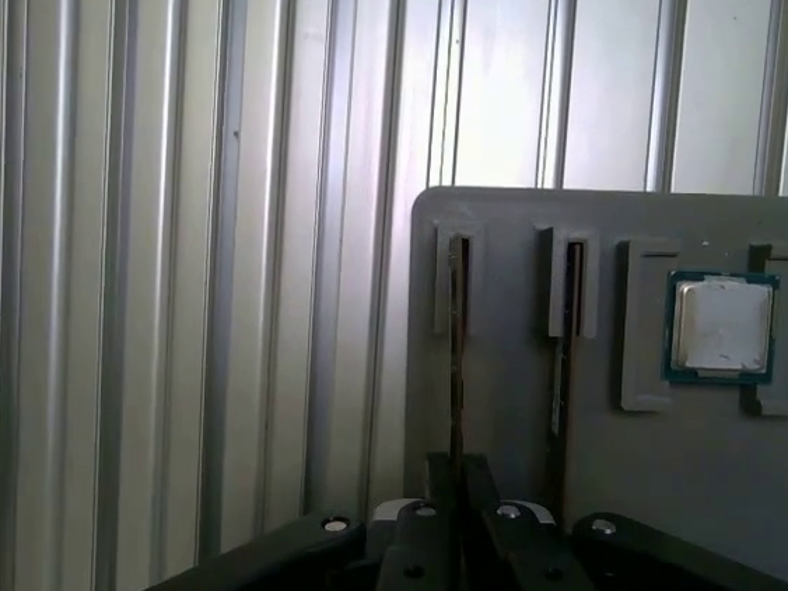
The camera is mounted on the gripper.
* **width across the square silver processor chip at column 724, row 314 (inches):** 1.3
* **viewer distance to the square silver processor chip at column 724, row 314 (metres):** 0.182
